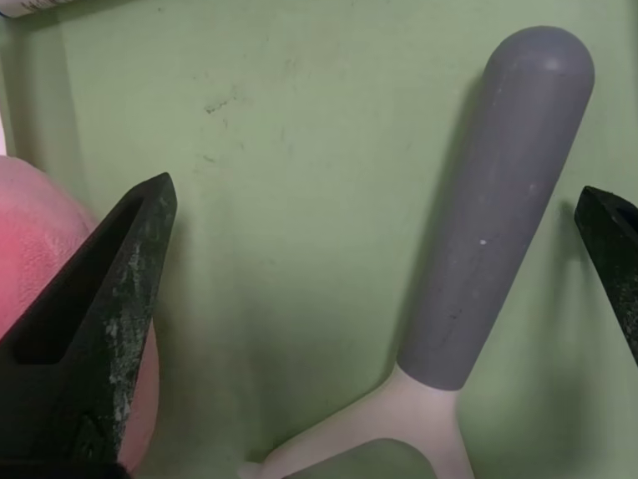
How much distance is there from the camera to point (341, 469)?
0.497ft

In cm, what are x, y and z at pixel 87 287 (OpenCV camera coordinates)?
(-3.9, 0.8, 9.2)

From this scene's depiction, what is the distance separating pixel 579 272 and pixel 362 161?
61 mm

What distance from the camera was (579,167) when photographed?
12.9cm

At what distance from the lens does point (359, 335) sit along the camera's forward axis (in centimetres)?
14.5

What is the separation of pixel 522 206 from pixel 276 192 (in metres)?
0.063

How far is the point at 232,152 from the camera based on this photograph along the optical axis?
145mm

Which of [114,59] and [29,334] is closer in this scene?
[29,334]

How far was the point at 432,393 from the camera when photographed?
0.129 m

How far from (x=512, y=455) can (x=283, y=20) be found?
129 mm

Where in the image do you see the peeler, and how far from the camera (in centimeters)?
(495, 207), 11.6 centimeters

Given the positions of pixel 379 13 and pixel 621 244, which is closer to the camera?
pixel 621 244

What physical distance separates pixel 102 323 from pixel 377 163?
8.0cm

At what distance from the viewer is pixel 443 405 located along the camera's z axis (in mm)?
131

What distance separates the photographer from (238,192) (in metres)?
0.146

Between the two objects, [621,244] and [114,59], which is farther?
[114,59]

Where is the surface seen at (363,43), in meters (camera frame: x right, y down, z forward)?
(0.012, -0.050, 0.135)

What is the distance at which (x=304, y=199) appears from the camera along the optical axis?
14.3cm
